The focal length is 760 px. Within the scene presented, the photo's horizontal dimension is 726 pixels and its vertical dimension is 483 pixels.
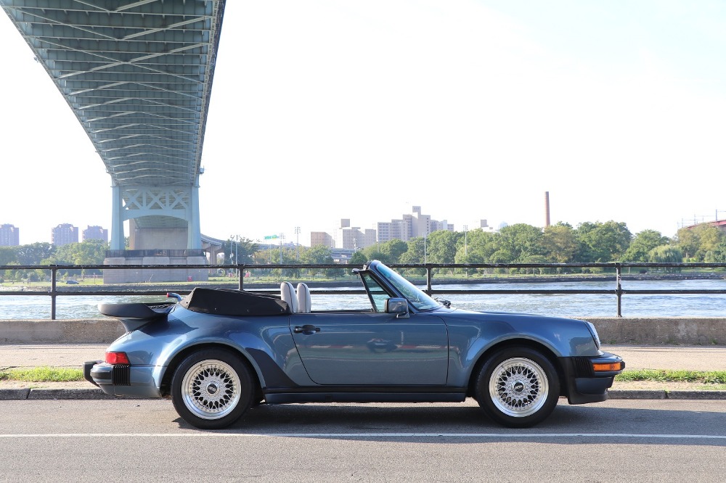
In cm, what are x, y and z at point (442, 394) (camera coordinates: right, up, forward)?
(56, -108, 536)

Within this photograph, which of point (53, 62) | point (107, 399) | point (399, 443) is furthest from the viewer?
point (53, 62)

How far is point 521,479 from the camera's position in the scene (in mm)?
4023

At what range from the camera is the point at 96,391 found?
272 inches

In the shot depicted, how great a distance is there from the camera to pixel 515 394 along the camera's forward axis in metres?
5.38

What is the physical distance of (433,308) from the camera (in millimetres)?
5625

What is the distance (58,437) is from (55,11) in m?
39.3

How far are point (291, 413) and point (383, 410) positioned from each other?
2.48ft

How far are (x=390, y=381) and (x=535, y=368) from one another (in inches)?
40.5

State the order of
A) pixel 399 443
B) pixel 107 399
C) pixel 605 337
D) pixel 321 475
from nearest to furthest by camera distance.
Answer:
pixel 321 475 < pixel 399 443 < pixel 107 399 < pixel 605 337

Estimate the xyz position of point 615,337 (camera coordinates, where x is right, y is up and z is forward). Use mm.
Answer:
(3453, -1317, 10414)

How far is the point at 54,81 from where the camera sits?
48.4 meters

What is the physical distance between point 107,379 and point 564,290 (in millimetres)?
7300

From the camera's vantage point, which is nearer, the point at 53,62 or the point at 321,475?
the point at 321,475

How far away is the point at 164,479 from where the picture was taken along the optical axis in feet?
13.3

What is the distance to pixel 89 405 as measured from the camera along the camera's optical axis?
6.58m

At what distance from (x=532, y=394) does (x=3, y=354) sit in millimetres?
6969

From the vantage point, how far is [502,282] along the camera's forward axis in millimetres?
31969

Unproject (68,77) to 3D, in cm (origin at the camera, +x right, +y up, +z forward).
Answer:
(-1833, 1019, 4738)

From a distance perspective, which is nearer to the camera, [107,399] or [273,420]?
[273,420]

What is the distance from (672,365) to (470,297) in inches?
1083

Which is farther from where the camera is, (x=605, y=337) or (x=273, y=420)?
(x=605, y=337)

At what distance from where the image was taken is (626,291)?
1069cm
